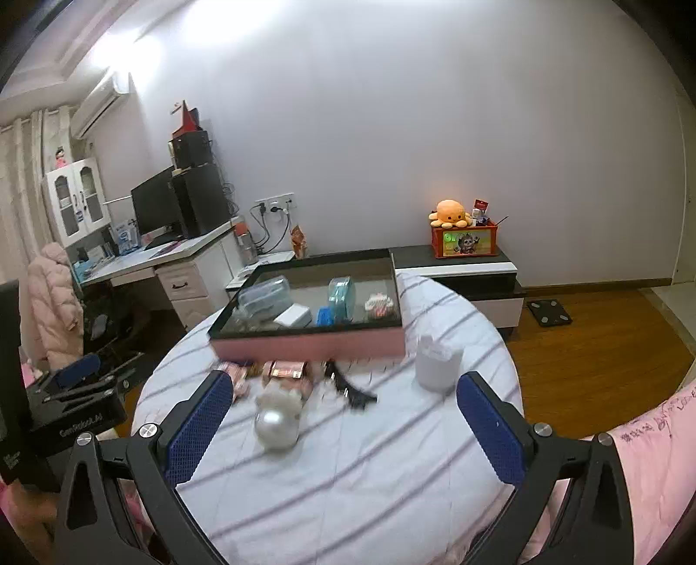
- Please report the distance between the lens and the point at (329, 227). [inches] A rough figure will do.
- 59 in
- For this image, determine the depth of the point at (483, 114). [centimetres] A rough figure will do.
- 102 cm
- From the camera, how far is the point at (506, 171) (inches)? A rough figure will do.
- 45 in
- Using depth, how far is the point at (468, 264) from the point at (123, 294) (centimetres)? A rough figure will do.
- 234 cm
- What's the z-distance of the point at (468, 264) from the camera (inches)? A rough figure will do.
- 46 in
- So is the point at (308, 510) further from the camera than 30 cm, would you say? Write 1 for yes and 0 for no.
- 0
